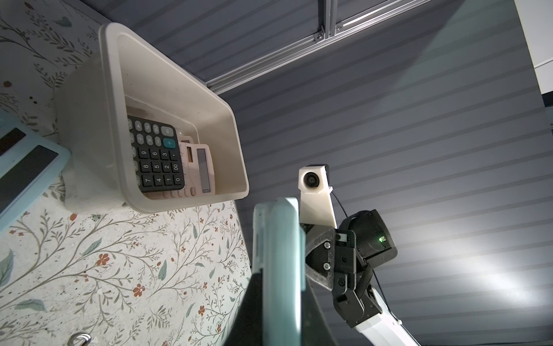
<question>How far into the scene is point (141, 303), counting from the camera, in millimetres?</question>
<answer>310 mm</answer>
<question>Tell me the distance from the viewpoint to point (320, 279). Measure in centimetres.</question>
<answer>20.3 cm</answer>
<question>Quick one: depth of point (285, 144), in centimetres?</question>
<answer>69.3 cm</answer>
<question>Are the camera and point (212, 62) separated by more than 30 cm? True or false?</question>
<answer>True</answer>
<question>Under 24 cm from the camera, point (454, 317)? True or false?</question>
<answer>False</answer>
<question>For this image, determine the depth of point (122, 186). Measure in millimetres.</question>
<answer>191 mm</answer>
